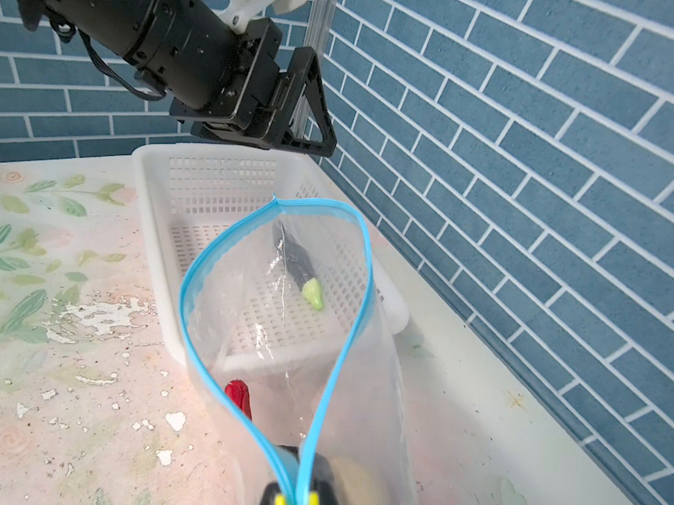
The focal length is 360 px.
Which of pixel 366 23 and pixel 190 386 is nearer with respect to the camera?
pixel 190 386

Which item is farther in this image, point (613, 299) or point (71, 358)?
point (613, 299)

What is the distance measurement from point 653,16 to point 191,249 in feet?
1.878

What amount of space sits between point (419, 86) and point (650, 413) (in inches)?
20.70

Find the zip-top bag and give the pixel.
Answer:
(377, 402)

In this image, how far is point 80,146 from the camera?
61.6 centimetres

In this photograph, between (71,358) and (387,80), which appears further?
(387,80)

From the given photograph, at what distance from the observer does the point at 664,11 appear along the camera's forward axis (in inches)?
16.78

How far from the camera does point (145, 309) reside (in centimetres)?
41.6

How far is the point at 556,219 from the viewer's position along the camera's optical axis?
51.6cm

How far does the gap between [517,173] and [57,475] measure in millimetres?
622

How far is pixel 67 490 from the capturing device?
265 millimetres

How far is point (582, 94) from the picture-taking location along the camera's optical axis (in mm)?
482

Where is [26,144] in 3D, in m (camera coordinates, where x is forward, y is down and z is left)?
(0.561, -0.168, 0.514)

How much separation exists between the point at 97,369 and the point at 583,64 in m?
0.629

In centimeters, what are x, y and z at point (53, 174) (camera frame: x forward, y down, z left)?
(53.2, -11.4, 44.3)

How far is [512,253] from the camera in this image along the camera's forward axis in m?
0.563

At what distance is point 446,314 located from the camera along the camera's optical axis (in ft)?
1.992
